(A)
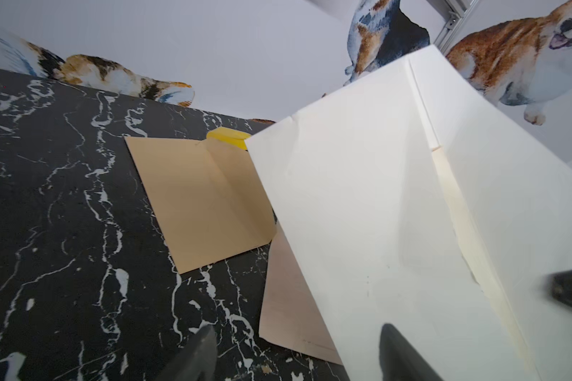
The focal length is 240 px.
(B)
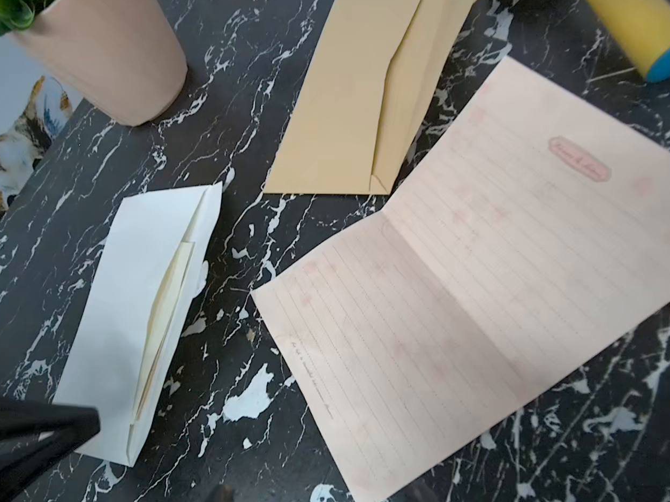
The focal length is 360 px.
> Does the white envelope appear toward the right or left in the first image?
Right.
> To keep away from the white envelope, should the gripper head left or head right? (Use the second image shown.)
Right.
